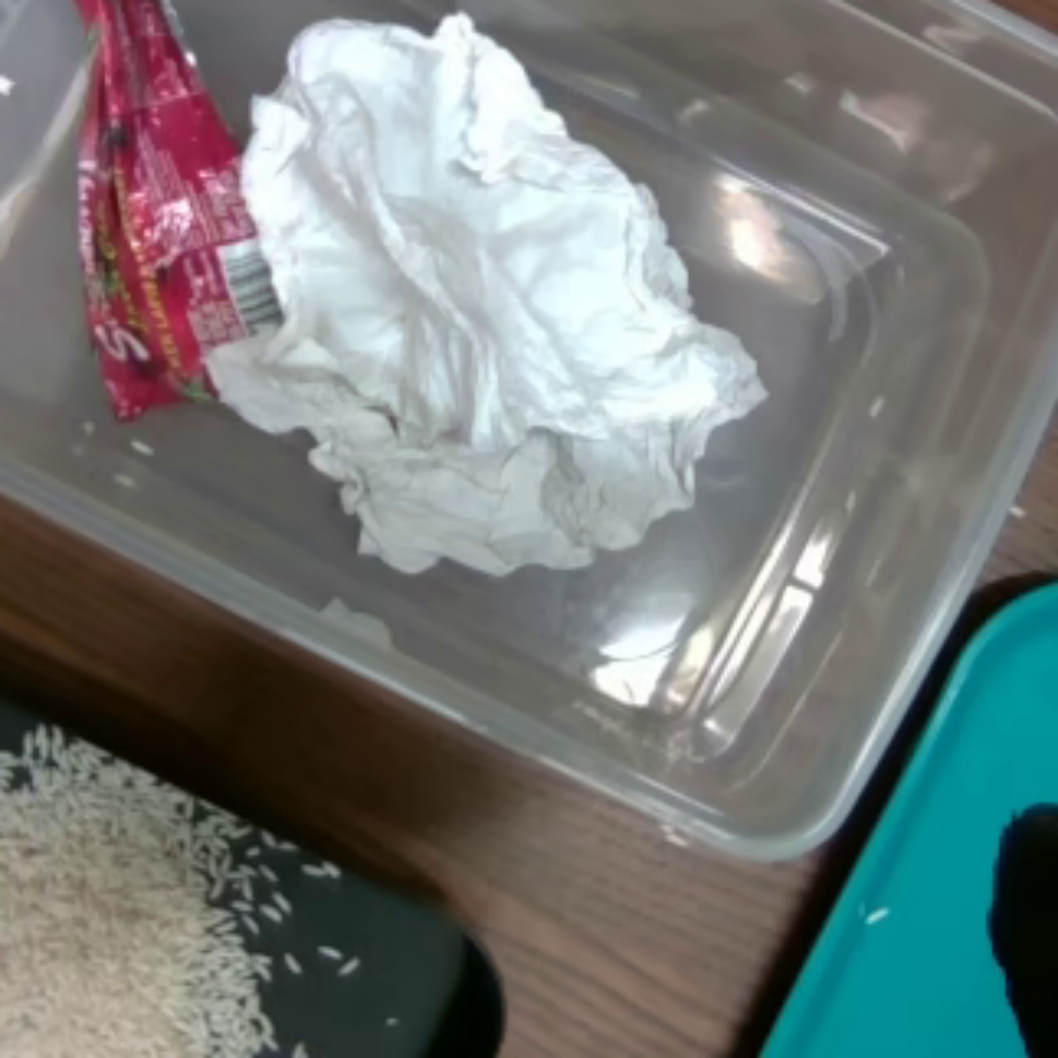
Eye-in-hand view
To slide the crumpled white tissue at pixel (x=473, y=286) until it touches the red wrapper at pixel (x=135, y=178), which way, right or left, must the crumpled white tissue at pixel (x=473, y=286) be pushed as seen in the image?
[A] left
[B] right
A
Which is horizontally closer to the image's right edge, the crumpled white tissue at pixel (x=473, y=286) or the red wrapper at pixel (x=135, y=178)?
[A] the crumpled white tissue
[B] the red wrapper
A
